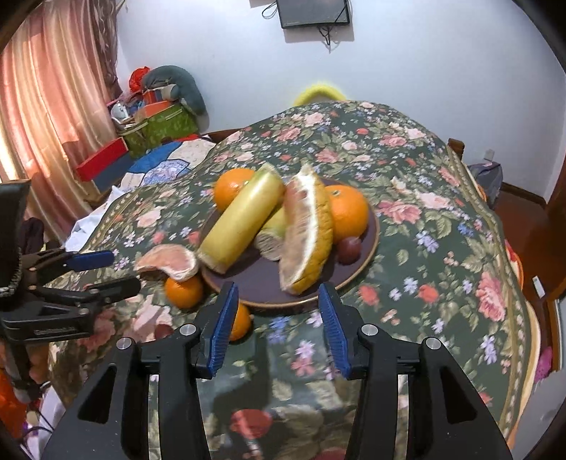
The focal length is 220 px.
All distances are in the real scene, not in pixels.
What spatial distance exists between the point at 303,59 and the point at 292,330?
1436 millimetres

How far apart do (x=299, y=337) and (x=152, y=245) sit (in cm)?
21.9

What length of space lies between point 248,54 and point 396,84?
948 millimetres

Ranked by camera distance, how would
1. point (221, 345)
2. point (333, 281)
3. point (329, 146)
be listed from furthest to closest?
point (329, 146), point (333, 281), point (221, 345)

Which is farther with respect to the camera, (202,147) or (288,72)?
(288,72)

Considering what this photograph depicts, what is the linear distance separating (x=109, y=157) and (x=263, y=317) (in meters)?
1.130

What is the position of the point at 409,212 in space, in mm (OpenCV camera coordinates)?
(151, -22, 234)

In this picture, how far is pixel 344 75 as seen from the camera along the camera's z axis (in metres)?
1.054

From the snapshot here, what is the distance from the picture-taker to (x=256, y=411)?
0.367 feet

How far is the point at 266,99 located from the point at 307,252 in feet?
4.835

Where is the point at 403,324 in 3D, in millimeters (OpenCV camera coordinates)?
(97, 74, 145)

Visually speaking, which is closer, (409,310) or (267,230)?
(409,310)

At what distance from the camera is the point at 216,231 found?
197 mm

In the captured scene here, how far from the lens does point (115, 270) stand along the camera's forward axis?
21.2 cm

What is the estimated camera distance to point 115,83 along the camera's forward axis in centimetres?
120.3

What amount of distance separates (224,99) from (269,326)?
1.646 metres

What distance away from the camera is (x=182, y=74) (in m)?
1.172

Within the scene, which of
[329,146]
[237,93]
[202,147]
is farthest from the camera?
[237,93]

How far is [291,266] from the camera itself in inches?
6.70

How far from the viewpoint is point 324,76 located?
109.6 centimetres

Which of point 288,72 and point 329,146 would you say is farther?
point 288,72

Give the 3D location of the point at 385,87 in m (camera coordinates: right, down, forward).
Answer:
(0.620, -0.857, 1.020)

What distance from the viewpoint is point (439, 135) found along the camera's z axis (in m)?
1.086
